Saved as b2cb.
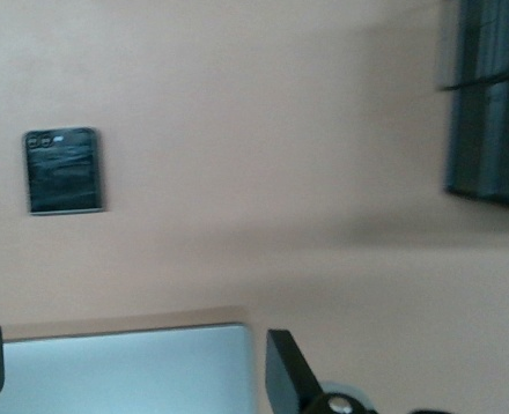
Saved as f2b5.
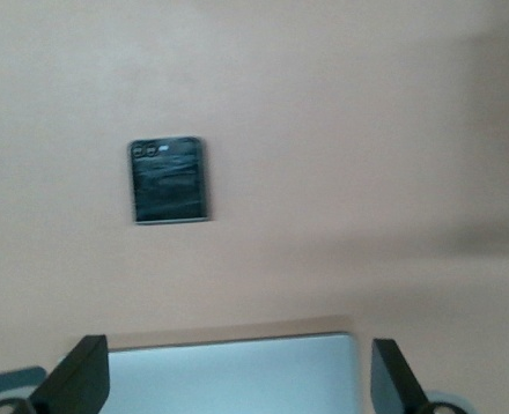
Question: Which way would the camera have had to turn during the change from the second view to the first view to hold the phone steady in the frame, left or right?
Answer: left

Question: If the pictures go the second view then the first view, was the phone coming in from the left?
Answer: no

